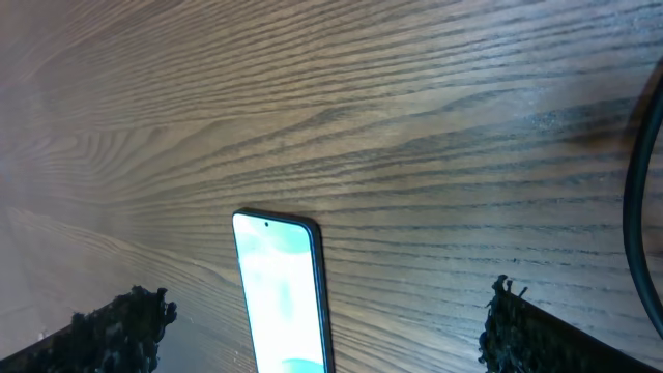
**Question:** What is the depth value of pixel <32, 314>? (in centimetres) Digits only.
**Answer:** 78.1

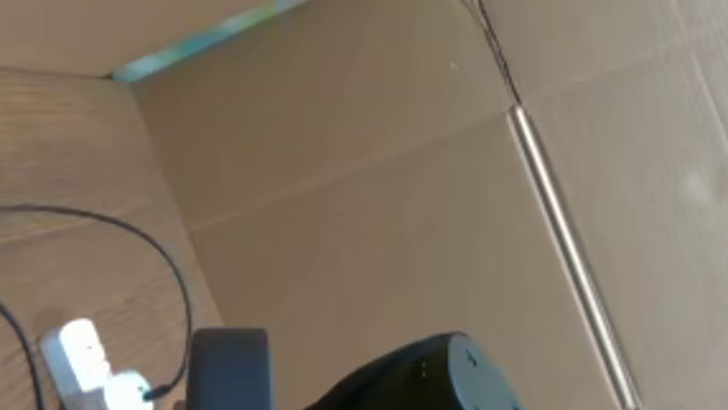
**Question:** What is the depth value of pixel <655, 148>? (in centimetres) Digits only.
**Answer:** 98.1

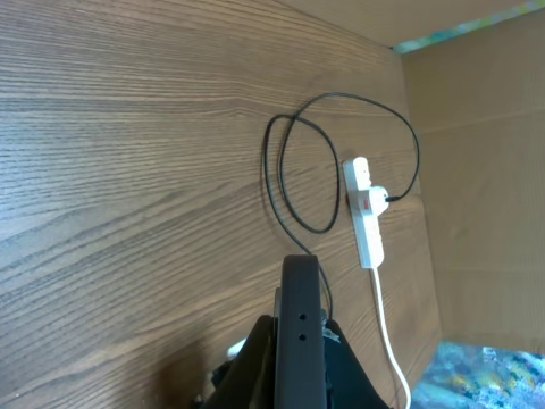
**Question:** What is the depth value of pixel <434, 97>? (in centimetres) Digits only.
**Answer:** 91.3

